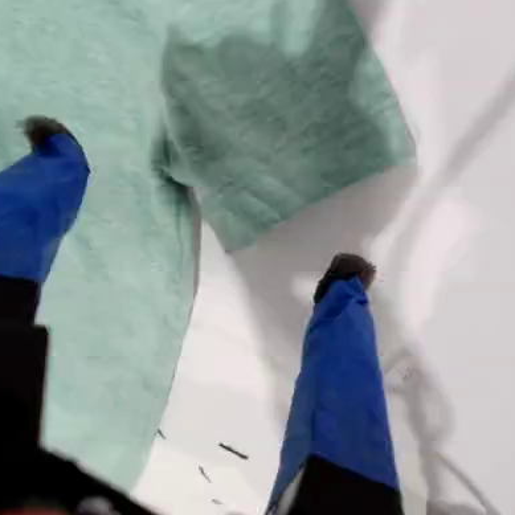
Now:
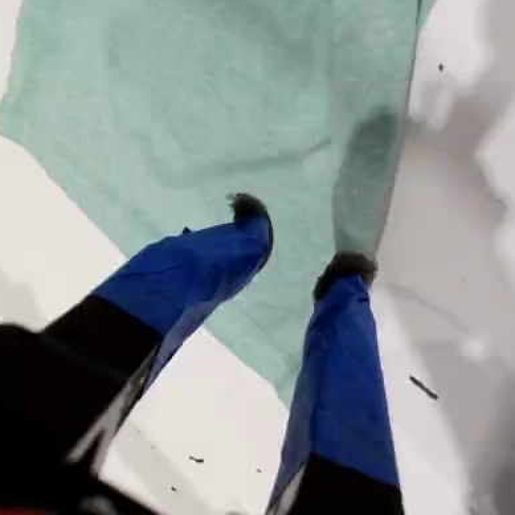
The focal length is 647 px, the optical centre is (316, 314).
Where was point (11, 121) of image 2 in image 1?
out of view
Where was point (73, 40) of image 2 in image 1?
out of view
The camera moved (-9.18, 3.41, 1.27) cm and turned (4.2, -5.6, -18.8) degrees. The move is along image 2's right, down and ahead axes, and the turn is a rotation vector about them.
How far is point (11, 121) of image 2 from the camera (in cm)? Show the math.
Same point in image 1: out of view, so can't triangulate
Estimated depth ≈ 38.1 cm
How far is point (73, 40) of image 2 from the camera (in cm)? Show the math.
Same point in image 1: out of view, so can't triangulate
Estimated depth ≈ 34.2 cm
